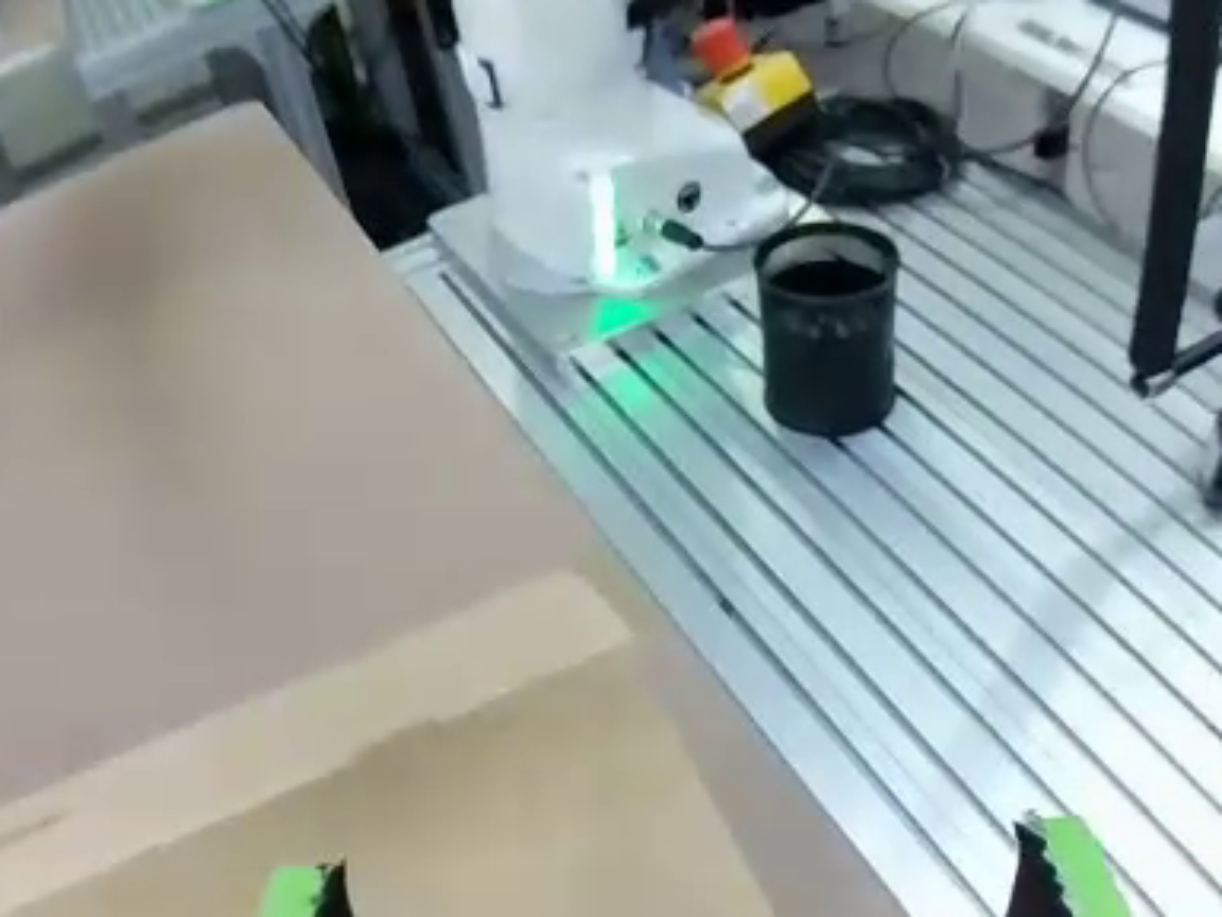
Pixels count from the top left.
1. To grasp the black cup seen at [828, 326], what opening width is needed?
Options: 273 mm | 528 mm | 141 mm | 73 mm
73 mm
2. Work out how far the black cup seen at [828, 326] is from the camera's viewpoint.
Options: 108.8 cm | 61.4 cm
61.4 cm
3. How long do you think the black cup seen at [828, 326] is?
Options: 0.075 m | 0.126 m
0.126 m
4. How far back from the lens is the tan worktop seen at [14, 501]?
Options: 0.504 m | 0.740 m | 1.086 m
0.504 m
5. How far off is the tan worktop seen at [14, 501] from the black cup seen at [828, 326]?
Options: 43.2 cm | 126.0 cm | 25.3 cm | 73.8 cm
43.2 cm
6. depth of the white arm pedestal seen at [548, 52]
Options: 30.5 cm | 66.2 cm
66.2 cm
